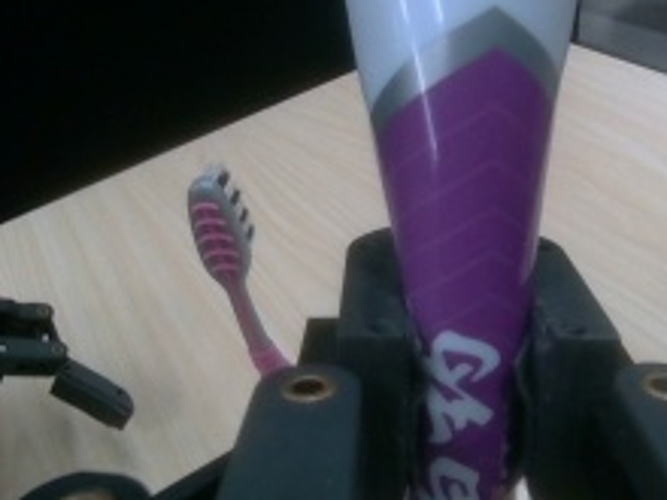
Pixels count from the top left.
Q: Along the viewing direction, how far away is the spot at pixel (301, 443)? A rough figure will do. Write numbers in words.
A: six centimetres
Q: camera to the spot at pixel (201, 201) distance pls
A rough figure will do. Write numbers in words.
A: seventeen centimetres
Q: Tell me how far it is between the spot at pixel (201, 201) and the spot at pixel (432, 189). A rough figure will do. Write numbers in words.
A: ten centimetres
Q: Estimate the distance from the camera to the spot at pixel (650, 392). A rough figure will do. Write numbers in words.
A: seven centimetres
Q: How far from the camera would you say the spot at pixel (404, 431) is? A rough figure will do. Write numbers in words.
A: eight centimetres
